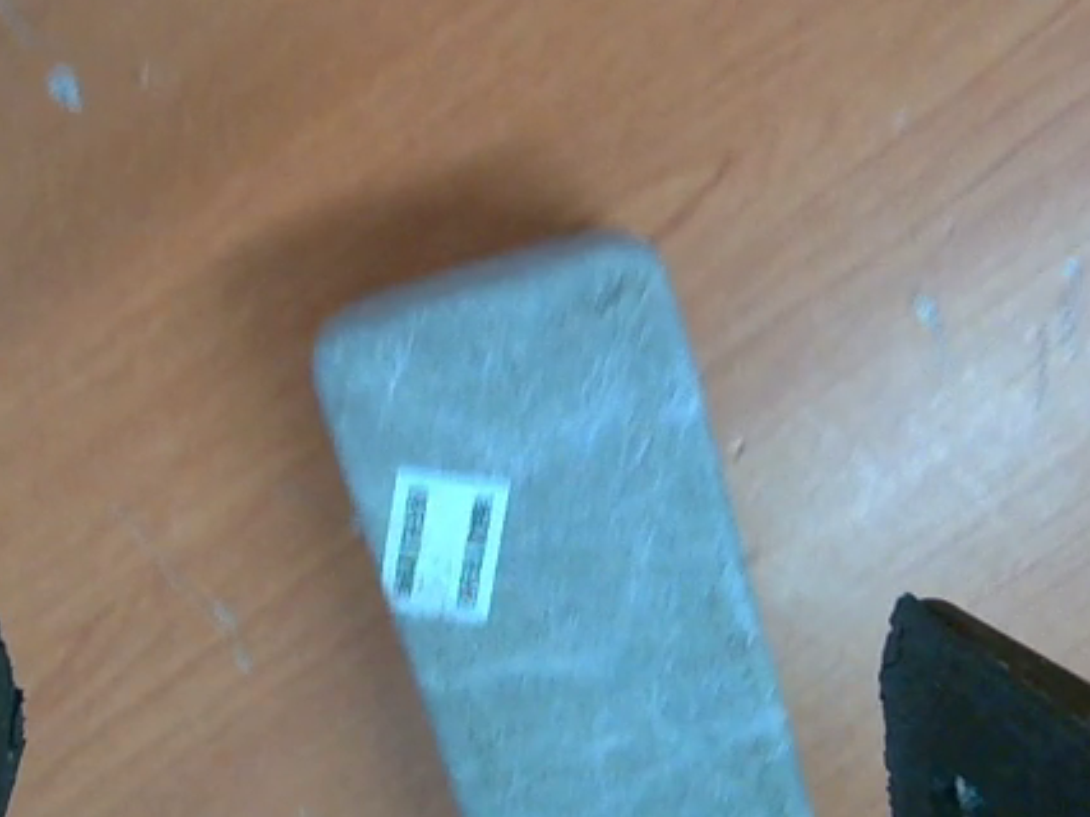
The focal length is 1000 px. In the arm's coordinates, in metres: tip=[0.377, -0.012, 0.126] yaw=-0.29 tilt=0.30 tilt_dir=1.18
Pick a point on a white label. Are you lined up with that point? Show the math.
White label: at (445, 532)
Where the gripper would land: (428, 437)
Gap right in the image ≈ 0.003 m
Gap up in the image ≈ -0.018 m
Image right, in the arm's axes = (cos(yaw), sin(yaw)) = (cos(-0.29), sin(-0.29)) = (0.958, -0.286)
Image up, in the arm's axes = (-sin(yaw), cos(yaw)) = (0.286, 0.958)
Move = gap right × image right + gap up × image up = 0.003 × (0.958, -0.286) + (-0.018) × (0.286, 0.958) = (-0.002, -0.018) m
Target = tip + move = (0.377, -0.012) + (-0.002, -0.018) = (0.375, -0.030) m
Distance to move = √((-0.002)² + (-0.018)²) = 0.018 m
Lined up (within 0.02 m)? 0.018 < 0.02, so yes
